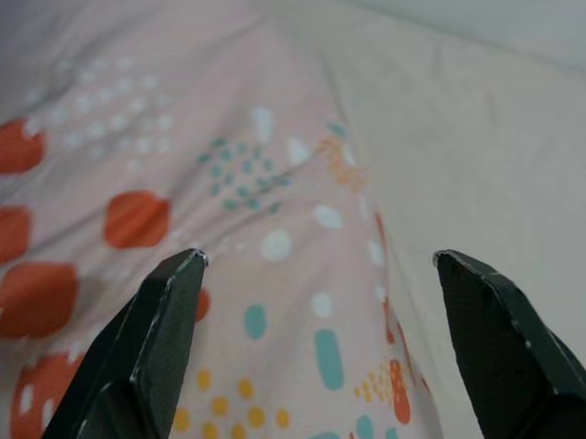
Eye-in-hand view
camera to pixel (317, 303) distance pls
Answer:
Maybe 17.6 centimeters.
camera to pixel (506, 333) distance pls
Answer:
Maybe 7.9 centimeters.
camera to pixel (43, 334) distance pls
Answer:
Maybe 14.3 centimeters.
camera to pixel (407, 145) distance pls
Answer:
Maybe 54.7 centimeters.
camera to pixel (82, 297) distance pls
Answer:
Maybe 15.1 centimeters.
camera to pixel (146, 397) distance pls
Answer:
Maybe 7.1 centimeters.
